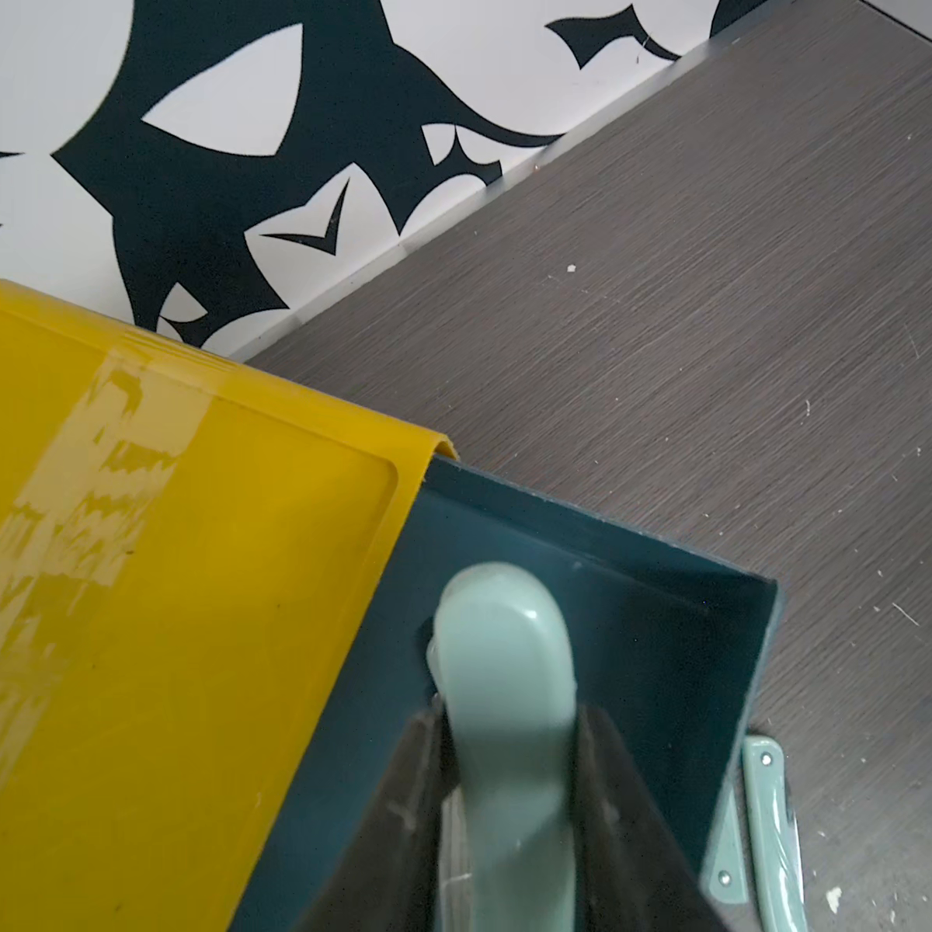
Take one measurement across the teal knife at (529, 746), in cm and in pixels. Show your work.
True span ≈ 2.0 cm
Edges: (455, 757), (573, 740)
Apparent span = sqrt((573 - 455)^2 + (757 - 740)^2) = 119 px
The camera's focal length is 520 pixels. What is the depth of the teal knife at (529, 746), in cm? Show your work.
Depth = focal length * true span / apparent span = 520 * 2.0 / 119 = 8.7 cm
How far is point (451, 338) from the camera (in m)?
0.443
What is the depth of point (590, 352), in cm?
41.9
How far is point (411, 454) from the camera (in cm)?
15.4
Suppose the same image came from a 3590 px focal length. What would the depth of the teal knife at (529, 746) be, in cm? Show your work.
Depth = focal length * true span / apparent span = 3590 * 2.0 / 119 = 60.3 cm
